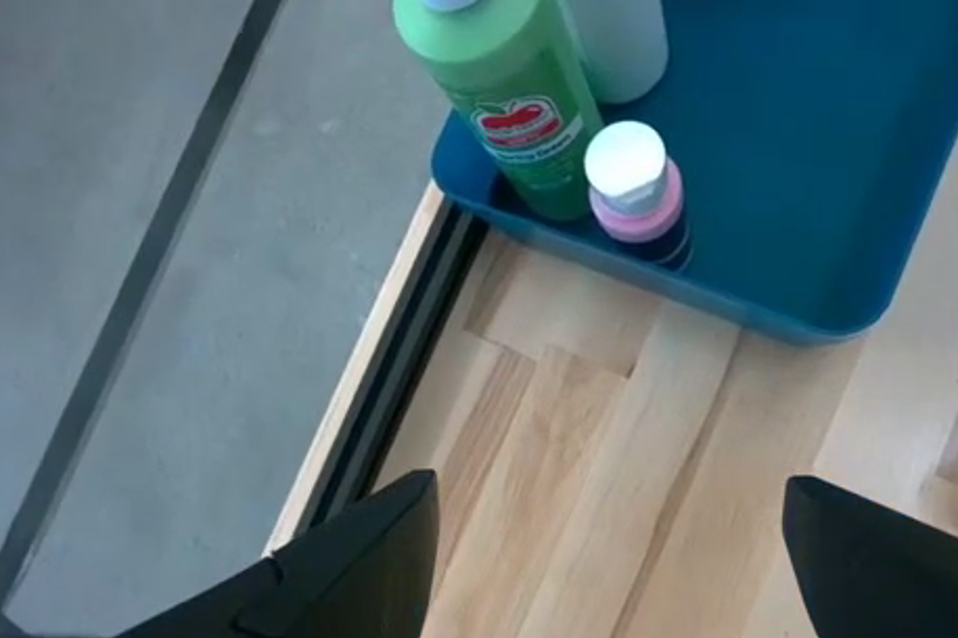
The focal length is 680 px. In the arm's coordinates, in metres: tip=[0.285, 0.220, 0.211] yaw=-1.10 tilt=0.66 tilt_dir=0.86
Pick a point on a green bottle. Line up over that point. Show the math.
Green bottle: pixel (492, 44)
Spot straight below the gripper: (706, 535)
Error right in the image ~ -0.042 m
Error up in the image ~ 0.138 m
Image right, in the arm's axes = (cos(yaw), sin(yaw)) = (cos(-1.10), sin(-1.10)) = (0.454, -0.891)
Image up, in the arm's axes = (-sin(yaw), cos(yaw)) = (0.891, 0.454)
Move = error right * image right + error up * image up = -0.042 * (0.454, -0.891) + 0.138 * (0.891, 0.454) = (0.104, 0.100) m
Target = tip + move = (0.285, 0.220) + (0.104, 0.100) = (0.389, 0.320) m
Distance to move = sqrt(0.104**2 + 0.100**2) = 0.144 m
Already lined up (within 0.02 m)? 0.144 >= 0.02, so no
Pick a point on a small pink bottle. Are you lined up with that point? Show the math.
Small pink bottle: pixel (636, 195)
Spot straight below the gripper: (706, 535)
Error right in the image ~ -0.008 m
Error up in the image ~ 0.106 m
Image right, in the arm's axes = (cos(yaw), sin(yaw)) = (cos(-1.10), sin(-1.10)) = (0.454, -0.891)
Image up, in the arm's axes = (-sin(yaw), cos(yaw)) = (0.891, 0.454)
Move = error right * image right + error up * image up = -0.008 * (0.454, -0.891) + 0.106 * (0.891, 0.454) = (0.091, 0.055) m
Target = tip + move = (0.285, 0.220) + (0.091, 0.055) = (0.376, 0.275) m
Distance to move = sqrt(0.091**2 + 0.055**2) = 0.106 m
Lined up (within 0.02 m)? 0.106 >= 0.02, so no
